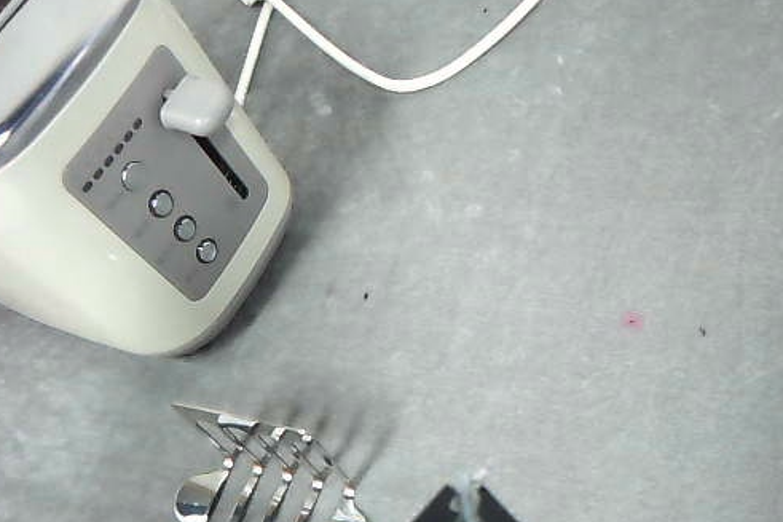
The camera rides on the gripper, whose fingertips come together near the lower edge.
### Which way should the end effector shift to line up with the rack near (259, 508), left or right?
left

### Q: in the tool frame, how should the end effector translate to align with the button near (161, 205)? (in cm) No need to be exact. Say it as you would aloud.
left: fifteen centimetres / up: two centimetres

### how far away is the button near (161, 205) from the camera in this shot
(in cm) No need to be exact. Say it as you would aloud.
thirty-five centimetres

